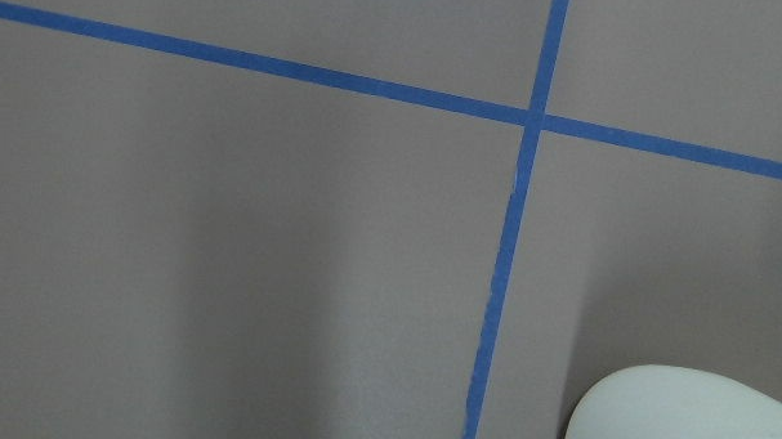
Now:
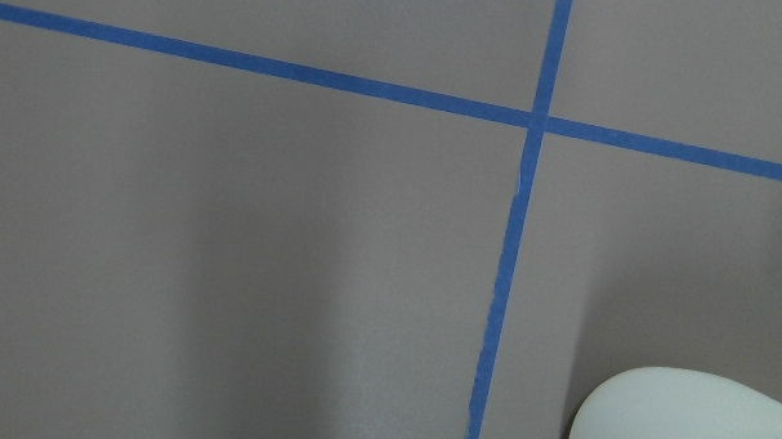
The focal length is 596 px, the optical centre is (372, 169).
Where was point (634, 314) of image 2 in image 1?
[631, 312]
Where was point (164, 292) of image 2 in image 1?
[160, 291]
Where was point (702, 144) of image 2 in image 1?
[699, 142]
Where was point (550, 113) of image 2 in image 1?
[547, 111]
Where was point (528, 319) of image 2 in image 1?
[525, 318]
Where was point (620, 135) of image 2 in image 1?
[617, 133]
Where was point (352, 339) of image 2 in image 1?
[349, 337]
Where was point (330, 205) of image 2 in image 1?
[327, 203]
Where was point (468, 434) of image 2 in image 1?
[465, 432]
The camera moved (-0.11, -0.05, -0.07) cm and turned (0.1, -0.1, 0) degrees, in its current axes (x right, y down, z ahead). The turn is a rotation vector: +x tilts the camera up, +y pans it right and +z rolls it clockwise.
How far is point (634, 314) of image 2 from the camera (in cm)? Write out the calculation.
In image 1: (631, 312)
Lens distortion: small
With the camera's turn undone = (631, 312) rotated by (-0.1, 0.1, 0) degrees = (632, 313)
Shift in x = 632 - 634 = -2 px, too small to triangulate
Estimated depth ≈ 36.3 cm
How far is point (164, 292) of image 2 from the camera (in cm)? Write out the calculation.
In image 1: (160, 291)
Lens distortion: small
With the camera's turn undone = (160, 291) rotated by (-0.1, 0.1, 0) degrees = (161, 292)
Shift in x = 161 - 164 = -3 px, too small to triangulate
Estimated depth ≈ 36.7 cm
